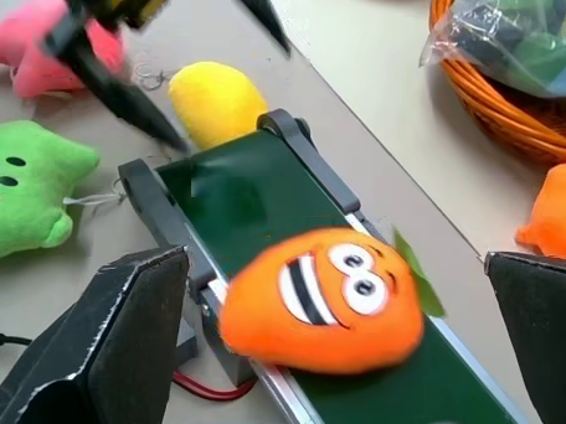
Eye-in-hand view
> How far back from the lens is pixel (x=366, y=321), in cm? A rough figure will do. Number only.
22
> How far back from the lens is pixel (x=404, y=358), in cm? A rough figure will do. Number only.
23
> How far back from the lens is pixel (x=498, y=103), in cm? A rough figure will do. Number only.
36
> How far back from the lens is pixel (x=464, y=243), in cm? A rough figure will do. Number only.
36
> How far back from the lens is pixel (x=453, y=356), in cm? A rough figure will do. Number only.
24
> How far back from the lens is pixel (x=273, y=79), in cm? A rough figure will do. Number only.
44
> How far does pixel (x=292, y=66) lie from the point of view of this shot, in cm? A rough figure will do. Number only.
45
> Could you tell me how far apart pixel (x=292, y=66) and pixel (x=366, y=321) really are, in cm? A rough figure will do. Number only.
30
